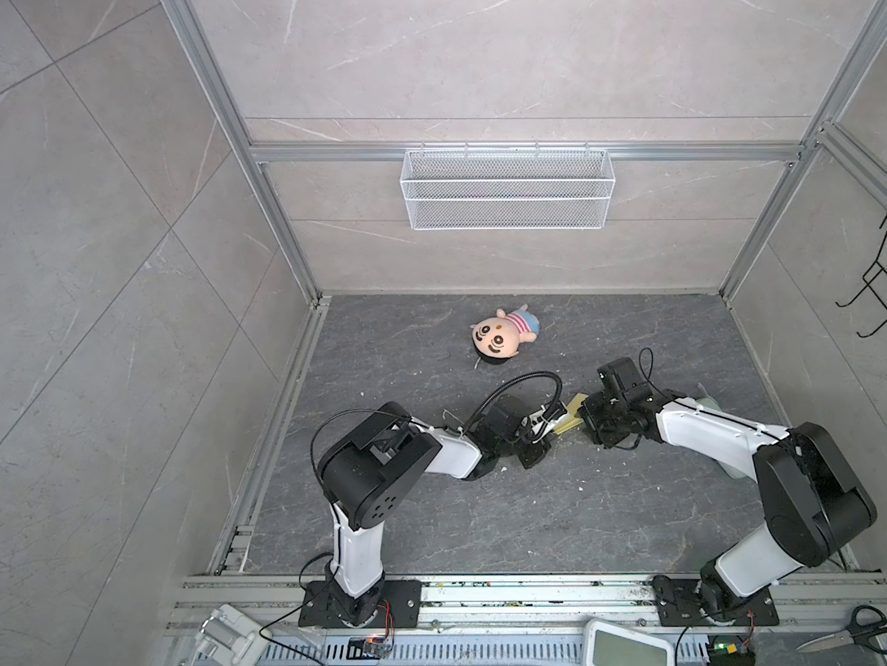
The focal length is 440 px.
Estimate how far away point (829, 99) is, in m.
0.86
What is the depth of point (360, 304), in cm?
121.4
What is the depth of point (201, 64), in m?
0.80
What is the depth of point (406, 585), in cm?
76.1
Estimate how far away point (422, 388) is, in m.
1.03
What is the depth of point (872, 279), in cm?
79.0
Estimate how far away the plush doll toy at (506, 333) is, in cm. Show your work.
Opposite edges: (474, 350), (537, 316)
Physical size ≈ 18.3 cm
Apparent size = √((537 - 474)² + (350 - 316)²) = 72 px
Distance = focal length · physical size / apparent size = 440 · 18.3 / 72 = 111.8 cm
